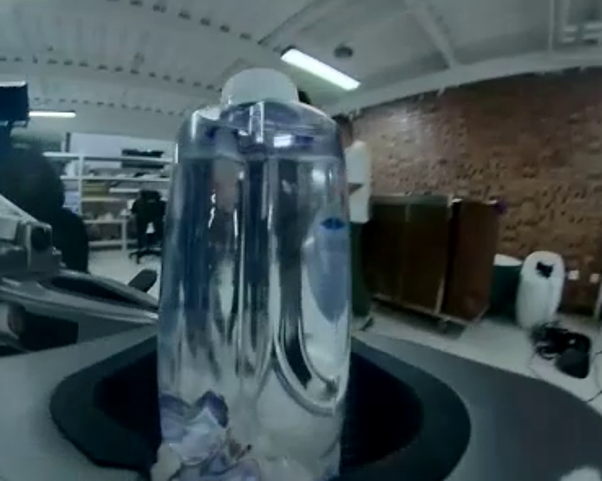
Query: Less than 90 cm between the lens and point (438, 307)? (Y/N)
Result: N
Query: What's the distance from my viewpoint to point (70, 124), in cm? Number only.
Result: 347.6
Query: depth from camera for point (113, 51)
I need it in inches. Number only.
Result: 80.4
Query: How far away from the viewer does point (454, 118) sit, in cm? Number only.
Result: 265.6
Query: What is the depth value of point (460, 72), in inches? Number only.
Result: 97.1
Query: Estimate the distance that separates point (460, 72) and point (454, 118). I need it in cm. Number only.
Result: 60.7
